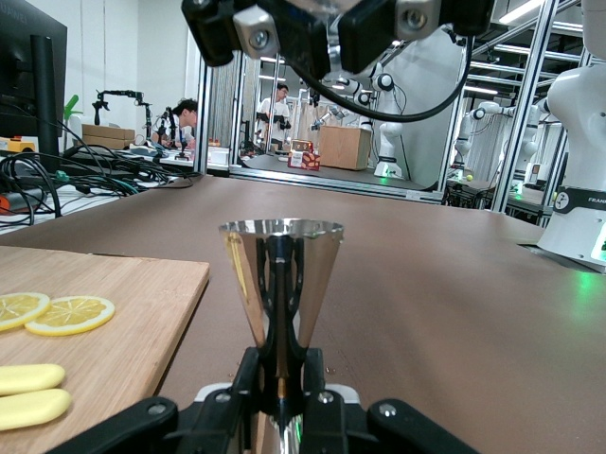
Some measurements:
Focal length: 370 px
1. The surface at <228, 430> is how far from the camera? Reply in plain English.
Roughly 9.9 centimetres.
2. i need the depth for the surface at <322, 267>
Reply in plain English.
It's roughly 12.5 centimetres from the lens.
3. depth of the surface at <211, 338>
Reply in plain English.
Around 30.8 centimetres.
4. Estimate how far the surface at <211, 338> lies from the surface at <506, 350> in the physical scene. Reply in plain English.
About 27.7 centimetres, straight-line.
